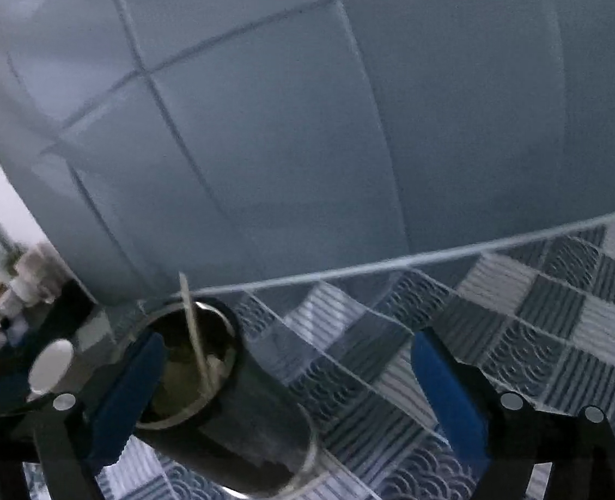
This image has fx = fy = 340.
Distance from camera to point x=149, y=151: does it exceed 700 millimetres? no
What distance is point x=370, y=393 from the camera at? Maybe 300 millimetres.
I wonder if point x=190, y=134 is further away from the camera than point x=238, y=458. yes
Point x=488, y=393 is how far from the camera? Looks like 74 millimetres.
What margin of depth does point x=274, y=100 have over point x=301, y=7? Estimated 61 millimetres.
Checking: how far is point x=238, y=458 from point x=370, y=393? About 156 millimetres, straight-line.
